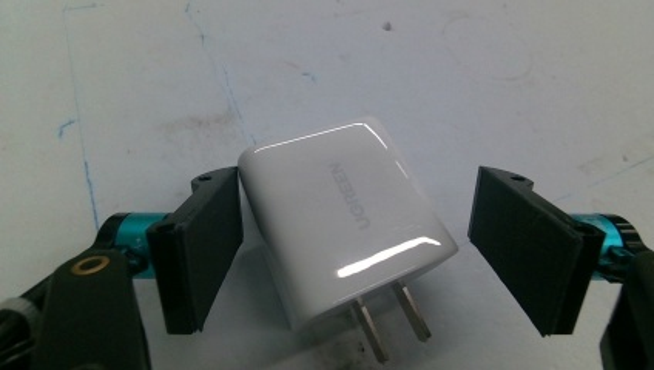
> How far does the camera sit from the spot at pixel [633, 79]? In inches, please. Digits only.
7.1
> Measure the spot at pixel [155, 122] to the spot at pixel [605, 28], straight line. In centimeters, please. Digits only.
25.6
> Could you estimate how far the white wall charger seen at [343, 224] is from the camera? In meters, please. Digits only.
0.084
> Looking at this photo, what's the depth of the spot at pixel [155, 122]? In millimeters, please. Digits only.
124
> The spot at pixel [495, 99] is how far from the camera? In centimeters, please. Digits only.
15.6
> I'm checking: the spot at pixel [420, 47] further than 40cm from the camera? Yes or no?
no
